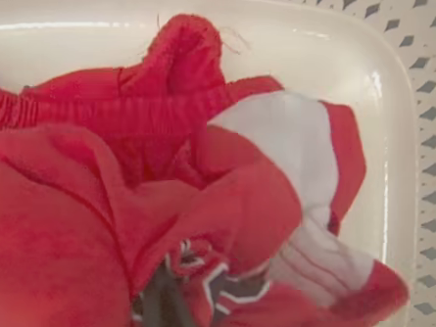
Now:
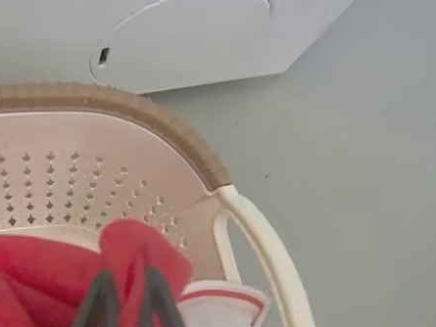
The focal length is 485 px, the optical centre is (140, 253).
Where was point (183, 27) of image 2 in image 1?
out of view
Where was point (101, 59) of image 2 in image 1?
out of view
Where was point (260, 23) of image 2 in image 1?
out of view
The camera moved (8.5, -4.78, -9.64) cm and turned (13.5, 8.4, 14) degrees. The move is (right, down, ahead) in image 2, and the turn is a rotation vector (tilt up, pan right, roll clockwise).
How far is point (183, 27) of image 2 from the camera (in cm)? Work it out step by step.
Same point in image 1: out of view, so can't triangulate
Depth ≈ 28.1 cm
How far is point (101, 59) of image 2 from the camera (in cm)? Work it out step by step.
Same point in image 1: out of view, so can't triangulate
Depth ≈ 29.2 cm
